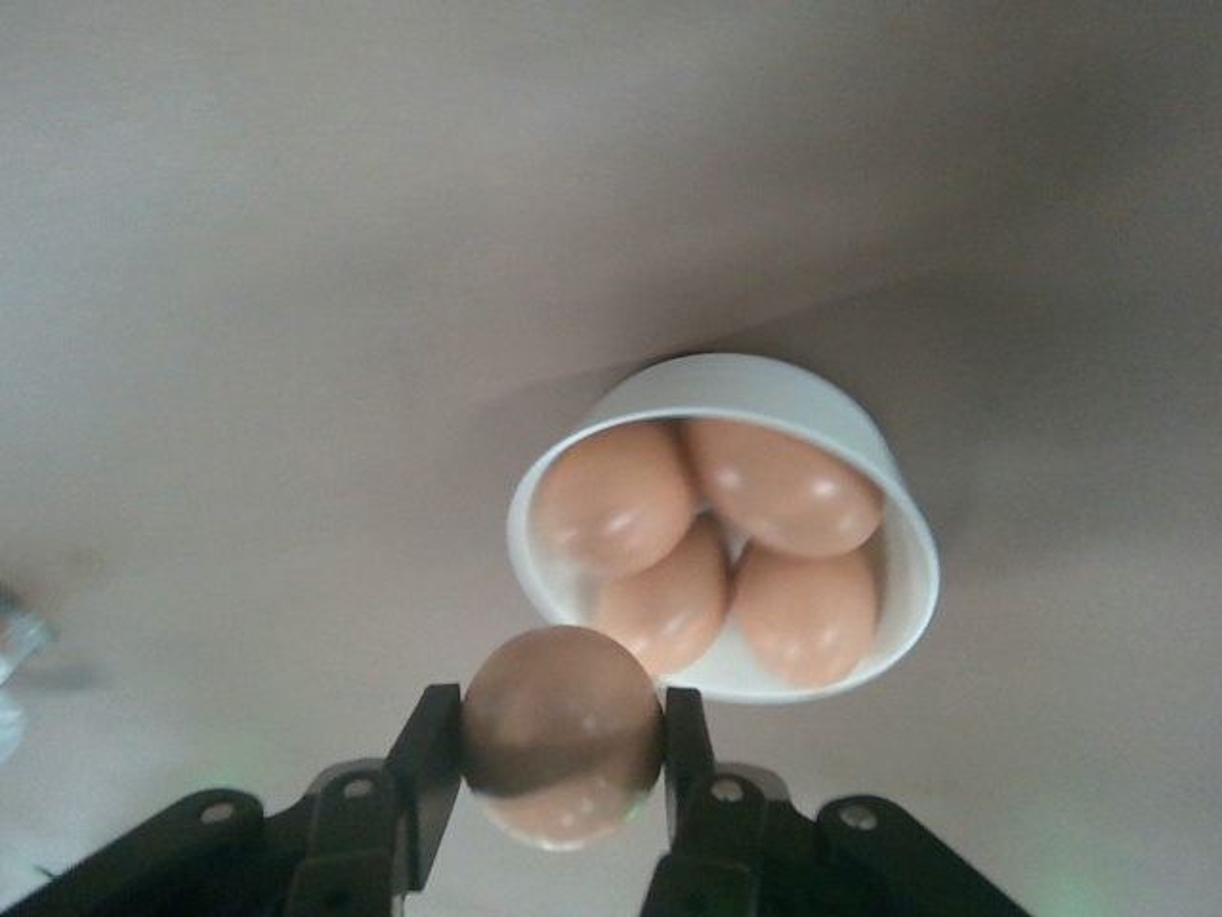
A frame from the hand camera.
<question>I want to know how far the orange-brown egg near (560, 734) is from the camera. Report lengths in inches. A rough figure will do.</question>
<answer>Roughly 5in</answer>
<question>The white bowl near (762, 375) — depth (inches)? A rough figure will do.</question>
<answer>Roughly 7in</answer>
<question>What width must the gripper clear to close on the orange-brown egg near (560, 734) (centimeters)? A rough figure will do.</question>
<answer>Roughly 4cm</answer>
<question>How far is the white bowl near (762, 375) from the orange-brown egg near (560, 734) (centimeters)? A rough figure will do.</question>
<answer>Roughly 10cm</answer>
